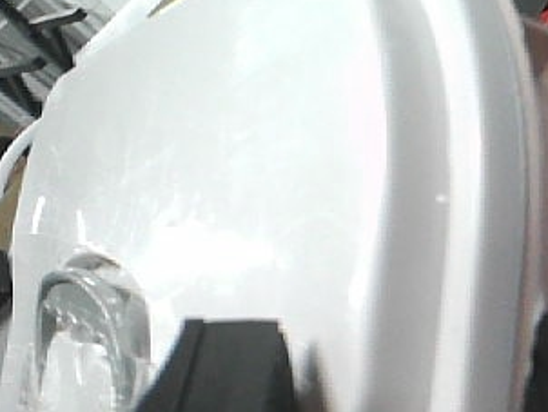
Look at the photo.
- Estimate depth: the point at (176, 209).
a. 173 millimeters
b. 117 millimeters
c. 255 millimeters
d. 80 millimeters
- a
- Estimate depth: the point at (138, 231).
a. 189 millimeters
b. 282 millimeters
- a
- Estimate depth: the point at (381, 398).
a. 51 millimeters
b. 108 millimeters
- b
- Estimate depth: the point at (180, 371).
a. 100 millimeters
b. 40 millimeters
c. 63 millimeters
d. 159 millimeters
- a
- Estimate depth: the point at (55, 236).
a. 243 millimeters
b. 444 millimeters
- a
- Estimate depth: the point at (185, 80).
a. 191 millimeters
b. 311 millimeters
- a
